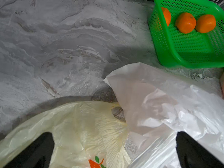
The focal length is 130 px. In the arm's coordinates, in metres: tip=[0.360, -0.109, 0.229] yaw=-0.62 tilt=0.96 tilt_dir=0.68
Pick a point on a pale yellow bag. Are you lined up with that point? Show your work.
Pale yellow bag: pixel (74, 137)
Spot straight below the gripper: (82, 135)
Gap right in the picture ≈ -0.016 m
Gap up in the picture ≈ -0.004 m
Picture right, in the arm's axes = (cos(yaw), sin(yaw)) = (cos(-0.62), sin(-0.62)) = (0.814, -0.581)
Picture up, in the arm's axes = (-sin(yaw), cos(yaw)) = (0.581, 0.814)
Move = gap right × picture right + gap up × picture up = -0.016 × (0.814, -0.581) + (-0.004) × (0.581, 0.814) = (-0.015, 0.006) m
New position = tip + move = (0.360, -0.109) + (-0.015, 0.006) = (0.345, -0.103) m
Length of the move = √((-0.015)² + 0.006²) = 0.016 m
Lined up (within 0.02 m)? 0.016 < 0.02, so yes
